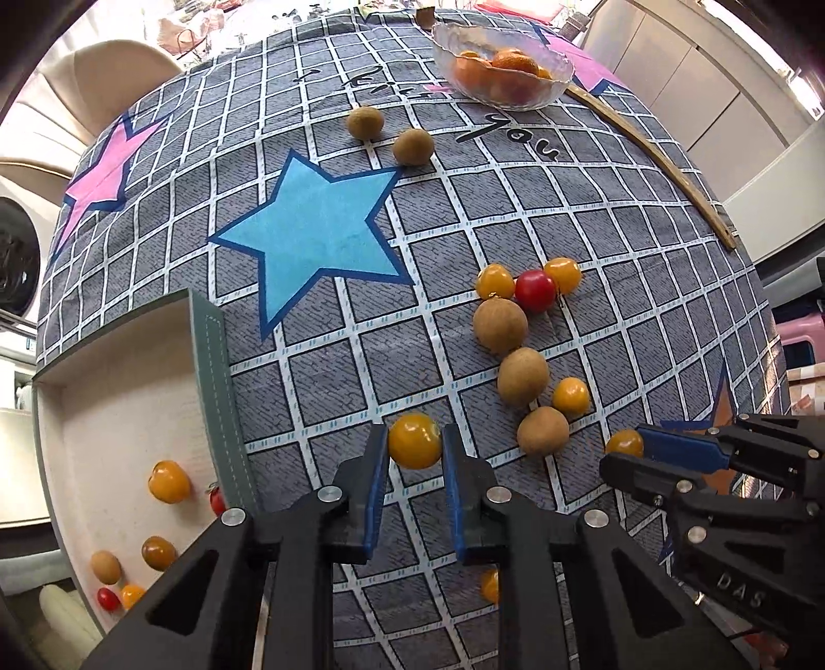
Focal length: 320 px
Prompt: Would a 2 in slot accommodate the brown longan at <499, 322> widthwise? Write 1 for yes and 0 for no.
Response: 1

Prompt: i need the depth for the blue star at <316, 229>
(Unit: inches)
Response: The camera is 6.8 in from the blue star at <316, 229>.

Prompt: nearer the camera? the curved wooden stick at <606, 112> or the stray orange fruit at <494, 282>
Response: The stray orange fruit is closest.

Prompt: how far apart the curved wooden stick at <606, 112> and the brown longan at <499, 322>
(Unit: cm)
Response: They're about 28.7 cm apart.

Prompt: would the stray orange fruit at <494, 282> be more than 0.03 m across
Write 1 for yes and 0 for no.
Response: 0

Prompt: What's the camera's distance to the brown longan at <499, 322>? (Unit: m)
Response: It's roughly 0.145 m from the lens.

